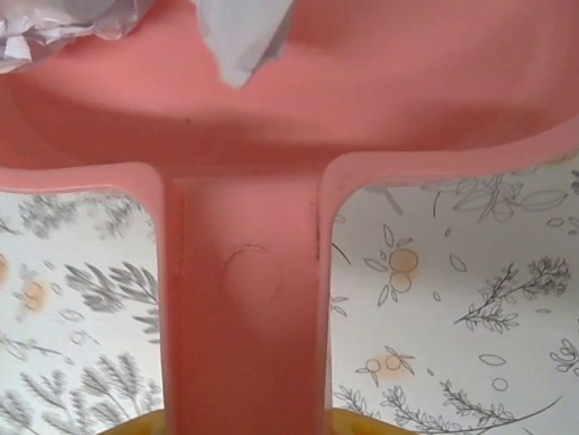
Of pixel 503,210 and pixel 336,183, is the latter farther from the camera?
A. Yes
B. No
Answer: B
In terms of depth, which comes first from the camera: pixel 498,216 or pixel 557,93?
A. pixel 557,93
B. pixel 498,216
Answer: A
How far is pixel 503,210 from pixel 336,183?
A. 764 mm
B. 196 mm
C. 1511 mm
D. 387 mm
Answer: B
In this picture, how far from the camera is pixel 532,325?
A. 237 mm
B. 110 mm
Answer: A
